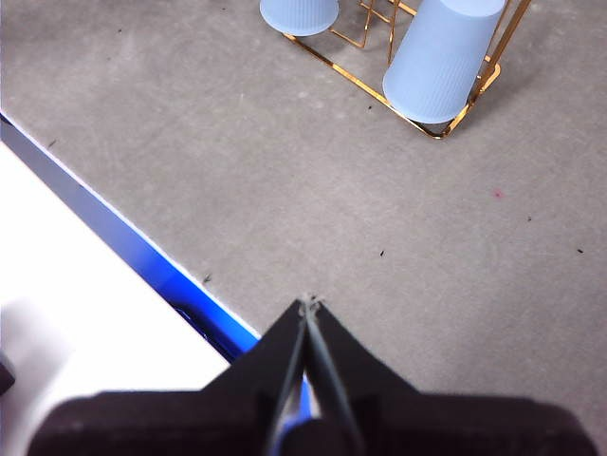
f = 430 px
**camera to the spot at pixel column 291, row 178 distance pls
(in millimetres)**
420 mm.

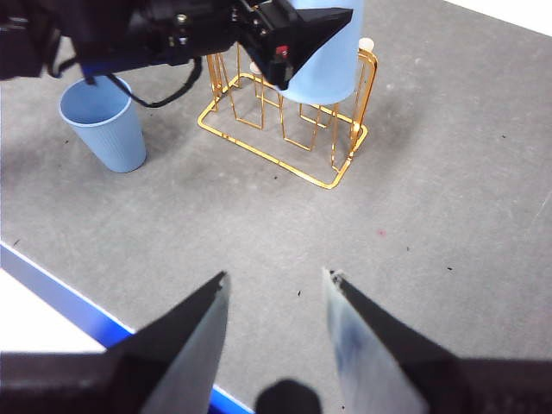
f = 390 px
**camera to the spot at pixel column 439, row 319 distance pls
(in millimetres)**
435 mm.

